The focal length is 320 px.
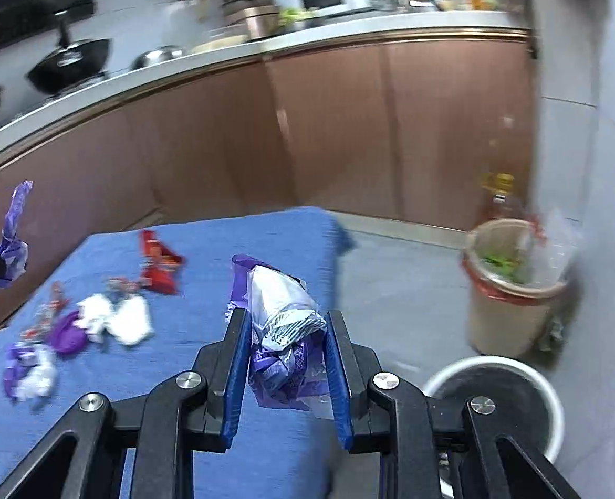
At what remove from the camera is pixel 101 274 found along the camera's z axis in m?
0.507

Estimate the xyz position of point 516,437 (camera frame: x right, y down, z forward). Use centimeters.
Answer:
(4.9, 4.4, 5.4)

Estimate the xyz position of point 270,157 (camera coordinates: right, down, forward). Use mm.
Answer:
(-138, -345, 1181)

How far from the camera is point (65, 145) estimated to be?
1.886ft

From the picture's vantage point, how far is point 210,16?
135.7cm

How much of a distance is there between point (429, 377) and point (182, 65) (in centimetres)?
107.9

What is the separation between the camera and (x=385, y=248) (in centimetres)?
119.9

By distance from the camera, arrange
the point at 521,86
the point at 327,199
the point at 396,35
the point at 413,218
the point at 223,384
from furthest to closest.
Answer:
the point at 327,199 > the point at 413,218 > the point at 396,35 > the point at 521,86 > the point at 223,384

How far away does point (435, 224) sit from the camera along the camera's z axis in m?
1.089

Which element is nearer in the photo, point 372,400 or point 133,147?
point 372,400

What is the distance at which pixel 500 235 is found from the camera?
0.713 meters

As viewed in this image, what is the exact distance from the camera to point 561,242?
0.535m

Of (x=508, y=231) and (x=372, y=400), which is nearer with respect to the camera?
(x=372, y=400)

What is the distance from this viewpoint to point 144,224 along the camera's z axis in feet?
2.652

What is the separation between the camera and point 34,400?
27.4 centimetres

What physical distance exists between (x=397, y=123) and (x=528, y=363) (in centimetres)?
81.0

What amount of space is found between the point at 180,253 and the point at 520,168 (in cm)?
92.9

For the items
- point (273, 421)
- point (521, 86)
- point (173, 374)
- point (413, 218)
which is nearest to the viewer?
point (273, 421)

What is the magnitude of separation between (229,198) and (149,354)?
0.787 meters

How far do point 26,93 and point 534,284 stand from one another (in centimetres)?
172.3

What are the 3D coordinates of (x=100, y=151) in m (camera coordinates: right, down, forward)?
(-0.508, -0.238, 0.656)

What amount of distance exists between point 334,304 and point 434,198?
0.788 meters

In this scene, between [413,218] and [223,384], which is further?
[413,218]
